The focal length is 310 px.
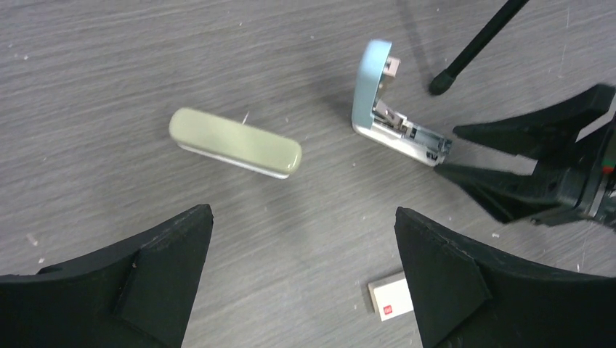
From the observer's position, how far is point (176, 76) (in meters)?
0.275

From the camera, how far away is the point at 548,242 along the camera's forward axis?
36.2 cm

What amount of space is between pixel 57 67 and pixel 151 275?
0.255 m

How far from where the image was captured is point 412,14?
1.116 feet

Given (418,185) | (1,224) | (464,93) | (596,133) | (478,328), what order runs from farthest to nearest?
(464,93) > (418,185) > (1,224) > (596,133) > (478,328)

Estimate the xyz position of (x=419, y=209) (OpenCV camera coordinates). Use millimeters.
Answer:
(115, 36, 324)

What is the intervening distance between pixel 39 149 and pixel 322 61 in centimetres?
25.4

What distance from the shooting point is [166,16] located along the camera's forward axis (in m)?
0.278

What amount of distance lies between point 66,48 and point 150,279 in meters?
0.263

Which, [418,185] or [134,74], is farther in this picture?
[418,185]

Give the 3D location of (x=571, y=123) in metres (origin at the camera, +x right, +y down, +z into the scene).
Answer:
(0.185, -0.036, 0.218)

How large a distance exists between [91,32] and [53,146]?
10.0 cm

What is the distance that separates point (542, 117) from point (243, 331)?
29.9 cm

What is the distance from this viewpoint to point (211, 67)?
28.4 centimetres

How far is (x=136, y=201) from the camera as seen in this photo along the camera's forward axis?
0.853 feet

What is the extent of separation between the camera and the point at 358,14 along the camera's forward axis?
0.324m

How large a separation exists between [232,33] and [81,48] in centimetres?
12.5

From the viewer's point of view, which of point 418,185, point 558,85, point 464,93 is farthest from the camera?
point 558,85

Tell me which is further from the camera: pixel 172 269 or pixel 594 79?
pixel 594 79

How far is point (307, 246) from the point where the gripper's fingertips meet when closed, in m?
0.151

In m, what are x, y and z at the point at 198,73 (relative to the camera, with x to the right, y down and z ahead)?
(-0.098, -0.091, 0.280)

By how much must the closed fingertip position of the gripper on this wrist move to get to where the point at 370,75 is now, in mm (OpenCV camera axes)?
(44, -83, 53)

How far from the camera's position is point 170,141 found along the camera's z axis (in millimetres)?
270

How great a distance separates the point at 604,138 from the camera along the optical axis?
0.196 m

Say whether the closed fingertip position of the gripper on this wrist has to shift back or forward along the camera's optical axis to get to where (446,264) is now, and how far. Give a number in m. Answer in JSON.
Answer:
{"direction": "back", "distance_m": 0.054}

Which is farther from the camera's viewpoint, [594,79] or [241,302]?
[594,79]

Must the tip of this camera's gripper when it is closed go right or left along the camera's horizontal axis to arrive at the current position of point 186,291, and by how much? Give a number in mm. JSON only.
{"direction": "left", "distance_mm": 43}
